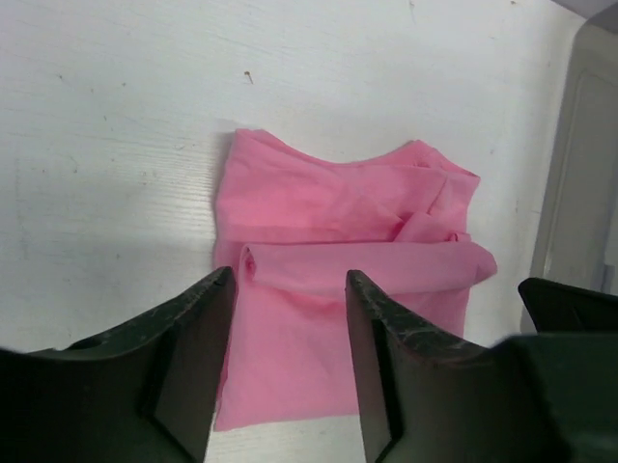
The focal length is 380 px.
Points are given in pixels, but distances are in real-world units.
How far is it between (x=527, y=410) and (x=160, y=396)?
66 mm

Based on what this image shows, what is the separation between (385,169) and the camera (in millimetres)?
333

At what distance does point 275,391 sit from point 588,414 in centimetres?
28.3

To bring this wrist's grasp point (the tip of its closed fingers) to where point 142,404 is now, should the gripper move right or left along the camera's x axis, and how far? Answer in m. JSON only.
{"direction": "left", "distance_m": 0.023}

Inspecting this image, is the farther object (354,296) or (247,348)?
(247,348)

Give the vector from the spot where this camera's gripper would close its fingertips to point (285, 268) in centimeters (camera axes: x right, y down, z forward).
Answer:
(-0.6, 0.6, 10.6)

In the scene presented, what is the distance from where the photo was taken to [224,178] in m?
0.270

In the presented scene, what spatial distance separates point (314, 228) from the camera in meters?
0.311

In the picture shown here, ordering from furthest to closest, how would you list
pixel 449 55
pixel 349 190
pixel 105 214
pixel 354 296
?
pixel 449 55 > pixel 349 190 > pixel 105 214 > pixel 354 296

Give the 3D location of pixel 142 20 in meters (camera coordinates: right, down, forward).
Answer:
(-0.109, -0.148, 0.258)

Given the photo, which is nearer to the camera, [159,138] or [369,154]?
[159,138]

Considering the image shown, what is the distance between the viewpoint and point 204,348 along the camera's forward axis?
106 mm

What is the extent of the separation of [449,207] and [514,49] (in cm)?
19.4

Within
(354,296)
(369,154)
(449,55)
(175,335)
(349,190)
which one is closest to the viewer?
(175,335)

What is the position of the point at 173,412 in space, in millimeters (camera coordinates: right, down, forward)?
(-28, 39, 82)

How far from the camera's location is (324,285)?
264 mm

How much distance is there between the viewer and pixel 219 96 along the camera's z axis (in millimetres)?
282

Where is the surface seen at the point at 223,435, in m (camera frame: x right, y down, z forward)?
(-0.063, 0.161, 0.302)

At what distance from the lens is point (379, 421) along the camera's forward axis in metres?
0.080

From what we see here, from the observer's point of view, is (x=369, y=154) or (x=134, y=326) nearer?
(x=134, y=326)

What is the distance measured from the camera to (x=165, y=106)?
26.8 cm

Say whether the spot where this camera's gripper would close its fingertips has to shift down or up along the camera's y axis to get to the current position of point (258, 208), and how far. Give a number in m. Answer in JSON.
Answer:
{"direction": "up", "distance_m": 0.037}

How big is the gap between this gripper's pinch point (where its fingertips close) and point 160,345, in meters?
0.077

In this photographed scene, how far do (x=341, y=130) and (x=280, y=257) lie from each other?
0.429 ft

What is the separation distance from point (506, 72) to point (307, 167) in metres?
0.263

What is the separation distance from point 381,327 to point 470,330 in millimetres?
359

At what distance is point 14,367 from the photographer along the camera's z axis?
42 millimetres
